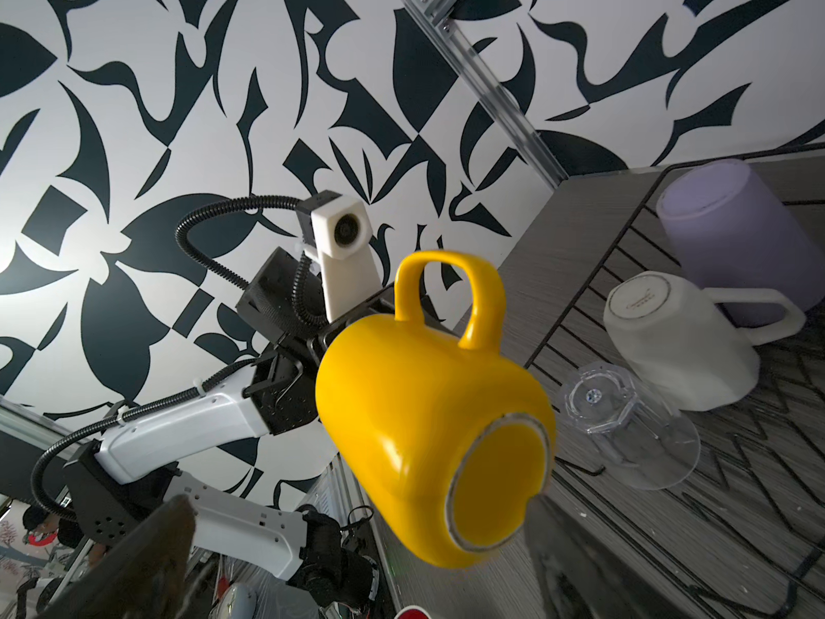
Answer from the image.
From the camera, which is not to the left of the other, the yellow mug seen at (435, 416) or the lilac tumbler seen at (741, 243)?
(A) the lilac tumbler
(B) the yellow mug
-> A
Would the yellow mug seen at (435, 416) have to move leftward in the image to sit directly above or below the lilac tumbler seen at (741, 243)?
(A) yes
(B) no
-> B
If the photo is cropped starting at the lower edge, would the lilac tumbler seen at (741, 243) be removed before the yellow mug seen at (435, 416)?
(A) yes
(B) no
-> B
